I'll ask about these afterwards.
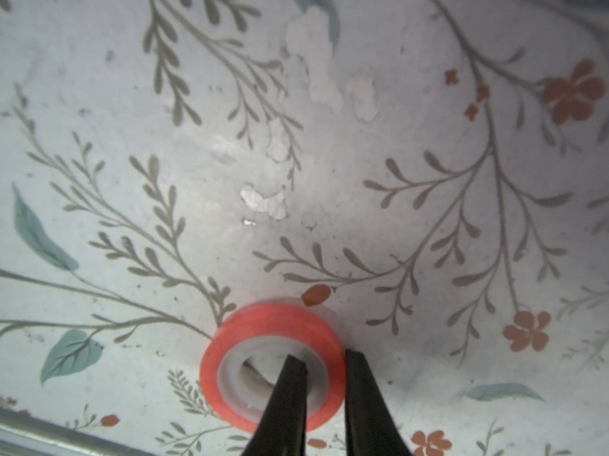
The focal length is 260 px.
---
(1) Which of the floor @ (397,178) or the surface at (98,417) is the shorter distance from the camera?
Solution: The floor @ (397,178)
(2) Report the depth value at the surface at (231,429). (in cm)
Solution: ~11.7 cm
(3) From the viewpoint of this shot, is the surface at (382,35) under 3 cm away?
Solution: No
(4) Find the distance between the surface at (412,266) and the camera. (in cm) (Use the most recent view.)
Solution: ~8.5 cm
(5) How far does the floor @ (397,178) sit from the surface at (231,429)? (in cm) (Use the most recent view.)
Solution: ~12.1 cm
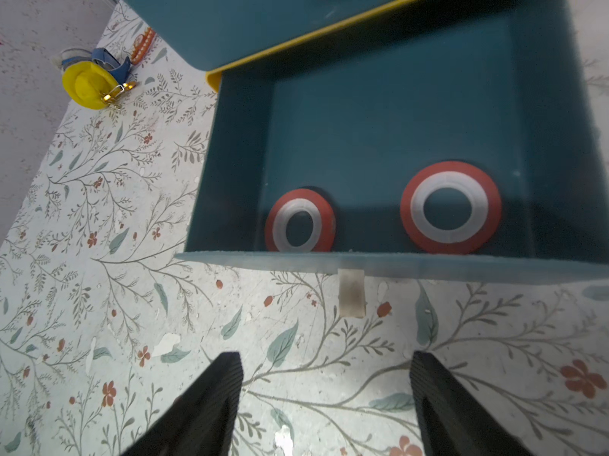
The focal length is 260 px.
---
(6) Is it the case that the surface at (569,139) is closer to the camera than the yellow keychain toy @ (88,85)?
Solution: Yes
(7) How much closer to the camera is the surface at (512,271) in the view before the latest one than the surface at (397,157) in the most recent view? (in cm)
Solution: 9.0 cm
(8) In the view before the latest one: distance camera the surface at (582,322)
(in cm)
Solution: ~8.7 cm
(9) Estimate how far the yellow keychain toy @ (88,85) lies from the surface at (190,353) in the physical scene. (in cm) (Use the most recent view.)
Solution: ~37.1 cm
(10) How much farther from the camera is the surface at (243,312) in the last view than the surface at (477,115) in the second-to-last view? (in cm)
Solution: 13.2 cm
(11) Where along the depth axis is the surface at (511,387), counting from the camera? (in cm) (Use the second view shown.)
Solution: ~11.8 cm
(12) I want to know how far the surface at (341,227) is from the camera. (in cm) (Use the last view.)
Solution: ~18.1 cm
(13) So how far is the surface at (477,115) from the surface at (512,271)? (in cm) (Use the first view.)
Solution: ~5.1 cm
